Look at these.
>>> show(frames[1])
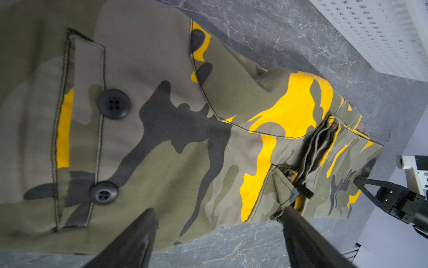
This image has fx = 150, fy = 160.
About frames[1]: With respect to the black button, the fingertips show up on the right side of the frame.
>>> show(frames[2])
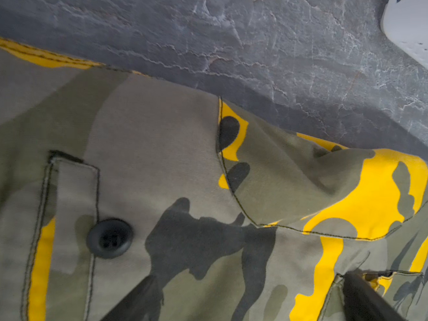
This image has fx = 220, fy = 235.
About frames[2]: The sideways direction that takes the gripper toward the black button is left.
